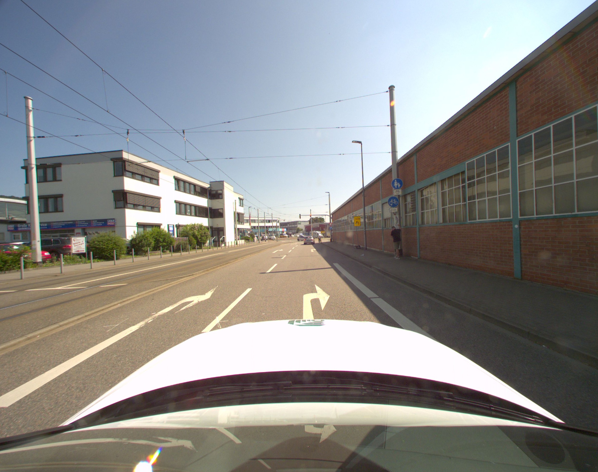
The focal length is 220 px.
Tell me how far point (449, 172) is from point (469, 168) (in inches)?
33.2

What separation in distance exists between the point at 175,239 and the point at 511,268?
29283 mm

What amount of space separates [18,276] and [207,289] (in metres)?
10.7

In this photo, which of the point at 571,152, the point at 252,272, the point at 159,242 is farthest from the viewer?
the point at 159,242

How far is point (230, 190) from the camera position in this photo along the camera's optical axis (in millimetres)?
44600

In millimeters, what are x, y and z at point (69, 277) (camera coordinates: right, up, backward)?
(-10336, -1857, -9909)

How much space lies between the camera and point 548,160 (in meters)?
5.58

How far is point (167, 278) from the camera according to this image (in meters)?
8.27

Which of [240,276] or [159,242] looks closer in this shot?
[240,276]

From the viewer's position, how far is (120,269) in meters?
12.0

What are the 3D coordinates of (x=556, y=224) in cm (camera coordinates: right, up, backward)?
(546, 21, -483)

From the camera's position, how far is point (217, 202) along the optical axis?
1625 inches

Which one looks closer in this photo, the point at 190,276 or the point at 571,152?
the point at 571,152

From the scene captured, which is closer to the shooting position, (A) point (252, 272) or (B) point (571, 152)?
(B) point (571, 152)

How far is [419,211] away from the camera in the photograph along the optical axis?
10.8 metres

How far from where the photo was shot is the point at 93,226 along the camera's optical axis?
24.5 metres

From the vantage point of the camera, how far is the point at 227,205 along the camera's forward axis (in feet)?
140

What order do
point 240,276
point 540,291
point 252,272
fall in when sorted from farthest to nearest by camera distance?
point 252,272 → point 240,276 → point 540,291

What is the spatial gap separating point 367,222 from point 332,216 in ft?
82.3

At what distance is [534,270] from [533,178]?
99.6 inches

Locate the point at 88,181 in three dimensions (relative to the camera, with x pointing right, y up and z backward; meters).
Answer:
(-23.81, 5.80, -24.77)

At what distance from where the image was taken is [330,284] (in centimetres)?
696

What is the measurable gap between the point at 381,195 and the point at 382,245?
11.6 feet
